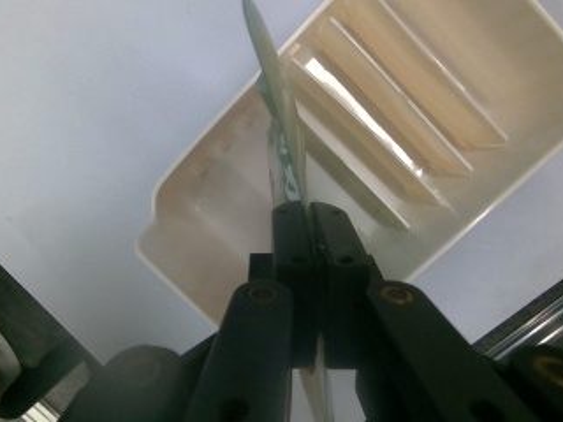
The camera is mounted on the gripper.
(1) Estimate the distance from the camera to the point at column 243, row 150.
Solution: The depth of the point at column 243, row 150 is 28.6 centimetres.
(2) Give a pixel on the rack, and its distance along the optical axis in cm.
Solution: column 182, row 218, 28.5 centimetres
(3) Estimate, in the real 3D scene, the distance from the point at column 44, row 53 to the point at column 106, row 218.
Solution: The point at column 44, row 53 and the point at column 106, row 218 are 13.3 centimetres apart.
